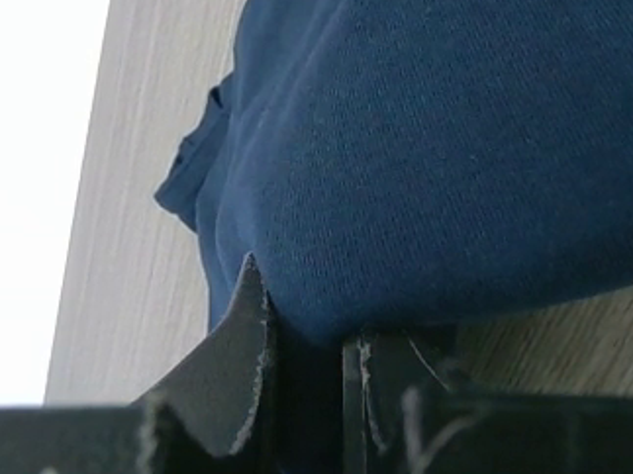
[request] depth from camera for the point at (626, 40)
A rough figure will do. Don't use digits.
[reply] One hundred eight millimetres.
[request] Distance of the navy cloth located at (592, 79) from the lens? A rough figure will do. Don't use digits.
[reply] One hundred nine millimetres.
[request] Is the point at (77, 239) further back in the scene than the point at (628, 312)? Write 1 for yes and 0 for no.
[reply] 1
